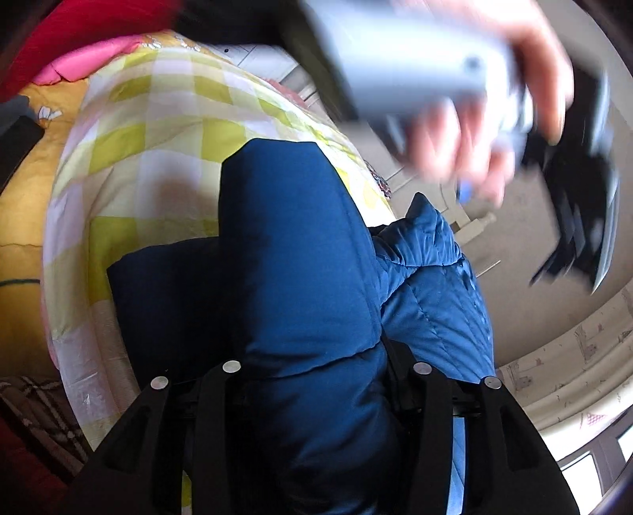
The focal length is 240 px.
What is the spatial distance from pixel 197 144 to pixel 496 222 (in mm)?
1325

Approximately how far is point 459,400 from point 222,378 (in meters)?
0.079

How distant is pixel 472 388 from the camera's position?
65mm

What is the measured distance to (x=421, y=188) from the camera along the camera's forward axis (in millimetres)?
1190

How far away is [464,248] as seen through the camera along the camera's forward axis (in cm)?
110.1

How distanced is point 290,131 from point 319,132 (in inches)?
4.49

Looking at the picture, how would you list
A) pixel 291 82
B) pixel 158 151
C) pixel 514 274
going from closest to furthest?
1. pixel 158 151
2. pixel 514 274
3. pixel 291 82

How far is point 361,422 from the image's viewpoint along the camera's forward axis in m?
0.061

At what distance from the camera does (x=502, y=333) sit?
0.985 m

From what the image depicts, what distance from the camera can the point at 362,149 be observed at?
1354 mm

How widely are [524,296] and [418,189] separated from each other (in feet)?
2.700

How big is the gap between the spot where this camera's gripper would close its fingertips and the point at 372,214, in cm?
35.2

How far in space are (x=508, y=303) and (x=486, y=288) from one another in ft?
0.527

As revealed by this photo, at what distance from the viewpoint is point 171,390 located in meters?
0.063

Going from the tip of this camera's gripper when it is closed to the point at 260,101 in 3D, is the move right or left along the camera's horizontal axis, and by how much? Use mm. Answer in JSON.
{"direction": "left", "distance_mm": 84}

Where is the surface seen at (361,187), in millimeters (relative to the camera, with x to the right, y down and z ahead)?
(78, -135, 421)

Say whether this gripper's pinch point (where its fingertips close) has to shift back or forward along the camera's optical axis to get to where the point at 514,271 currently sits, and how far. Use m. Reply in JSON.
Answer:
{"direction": "forward", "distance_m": 0.826}

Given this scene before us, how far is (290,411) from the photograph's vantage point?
0.063 m

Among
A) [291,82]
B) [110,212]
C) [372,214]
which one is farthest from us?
[291,82]

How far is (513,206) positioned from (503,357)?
80.1 centimetres

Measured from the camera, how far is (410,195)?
1.223 meters

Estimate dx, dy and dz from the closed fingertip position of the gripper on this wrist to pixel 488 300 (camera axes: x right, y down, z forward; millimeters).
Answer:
(882, 159, 907)

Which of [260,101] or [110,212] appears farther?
[260,101]

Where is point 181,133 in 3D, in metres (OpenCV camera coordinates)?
(-0.114, -0.108, 0.161)

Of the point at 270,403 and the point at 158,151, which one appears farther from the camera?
the point at 158,151

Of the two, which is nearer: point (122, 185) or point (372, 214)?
point (122, 185)

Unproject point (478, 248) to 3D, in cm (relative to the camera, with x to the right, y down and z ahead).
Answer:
(82.8, -7.4, 106.3)
